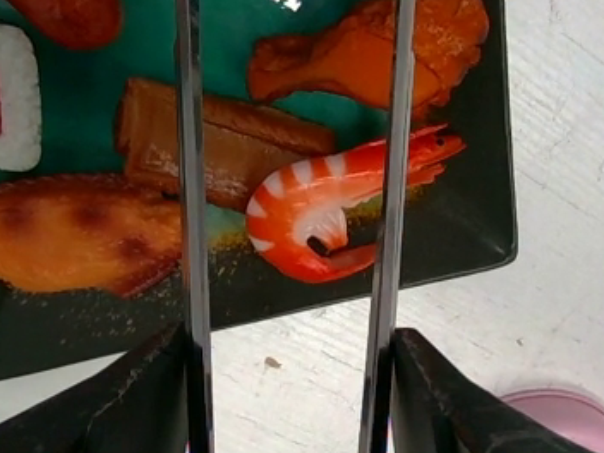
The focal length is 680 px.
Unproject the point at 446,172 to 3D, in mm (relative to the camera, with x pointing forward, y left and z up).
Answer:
(229, -49, 18)

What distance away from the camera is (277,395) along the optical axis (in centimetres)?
27.8

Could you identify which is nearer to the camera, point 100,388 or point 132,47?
point 100,388

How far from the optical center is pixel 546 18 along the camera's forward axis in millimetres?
239

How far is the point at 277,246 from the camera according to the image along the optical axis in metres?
0.219

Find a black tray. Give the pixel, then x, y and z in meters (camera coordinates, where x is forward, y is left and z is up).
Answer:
(479, 105), at (0.219, -0.057, 0.039)

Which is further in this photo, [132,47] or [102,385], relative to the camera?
[132,47]

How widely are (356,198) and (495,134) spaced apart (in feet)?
0.170

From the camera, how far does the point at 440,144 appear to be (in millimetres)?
218

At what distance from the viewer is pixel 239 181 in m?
0.216

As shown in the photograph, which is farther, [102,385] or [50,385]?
[50,385]

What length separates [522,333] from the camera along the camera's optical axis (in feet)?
0.931

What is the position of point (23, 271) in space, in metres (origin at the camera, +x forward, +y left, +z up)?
(0.214, 0.088, -0.014)

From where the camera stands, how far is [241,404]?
0.278 meters

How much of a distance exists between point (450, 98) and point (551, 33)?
5.5 cm

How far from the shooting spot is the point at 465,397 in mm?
99

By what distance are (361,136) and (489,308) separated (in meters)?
0.098

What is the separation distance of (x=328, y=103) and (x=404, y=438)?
133 millimetres

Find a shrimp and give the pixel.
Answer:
[337,205]
